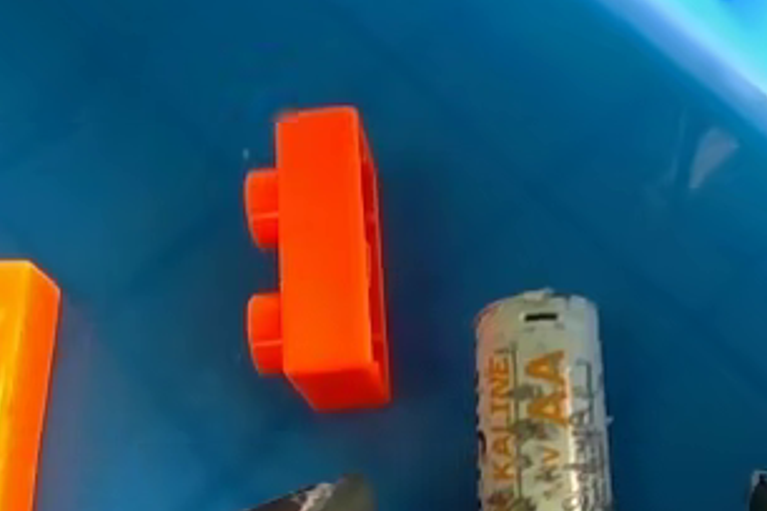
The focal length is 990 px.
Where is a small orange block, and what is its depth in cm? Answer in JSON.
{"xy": [317, 329], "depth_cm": 10.2}
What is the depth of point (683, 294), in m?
0.115
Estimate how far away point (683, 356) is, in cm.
11.4
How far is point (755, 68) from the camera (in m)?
0.118
